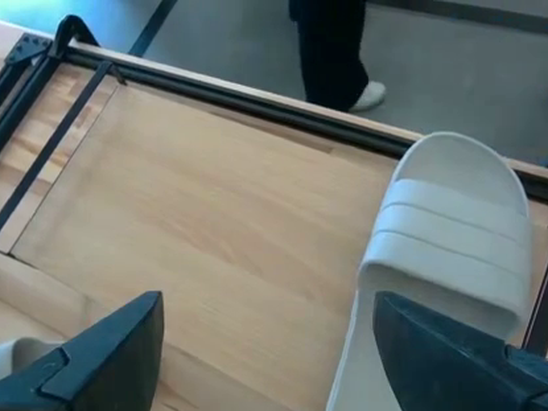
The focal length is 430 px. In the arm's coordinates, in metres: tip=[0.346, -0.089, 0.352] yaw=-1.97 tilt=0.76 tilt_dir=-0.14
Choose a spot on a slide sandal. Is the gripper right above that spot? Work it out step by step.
Slide sandal: at (448, 253)
Where the gripper would land: (326, 372)
Gap right in the image ≈ 0.079 m
Gap up in the image ≈ 0.064 m
Image right, in the arm's axes = (cos(yaw), sin(yaw)) = (cos(-1.97), sin(-1.97)) = (-0.389, -0.921)
Image up, in the arm's axes = (-sin(yaw), cos(yaw)) = (0.921, -0.389)
Move = gap right × image right + gap up × image up = 0.079 × (-0.389, -0.921) + 0.064 × (0.921, -0.389) = (0.028, -0.098) m
Goal = tip + move = (0.346, -0.089) + (0.028, -0.098) = (0.374, -0.187) m
Length of the move = √(0.028² + (-0.098)²) = 0.102 m
Lined up (within 0.02 m)? 0.102 ≥ 0.02, so no
